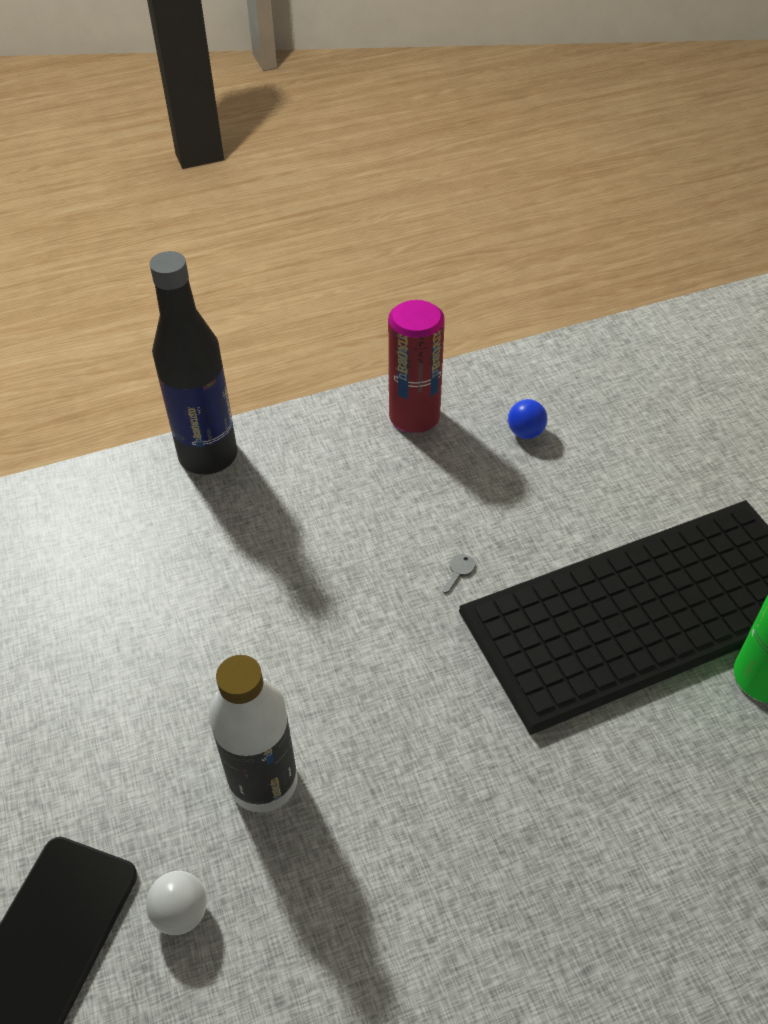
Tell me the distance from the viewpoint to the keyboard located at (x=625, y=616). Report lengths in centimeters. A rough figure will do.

86 cm.

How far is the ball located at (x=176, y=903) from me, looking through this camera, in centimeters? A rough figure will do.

69 cm.

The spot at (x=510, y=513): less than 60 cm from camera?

No.

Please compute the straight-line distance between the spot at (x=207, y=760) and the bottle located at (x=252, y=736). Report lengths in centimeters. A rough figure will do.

13 cm.

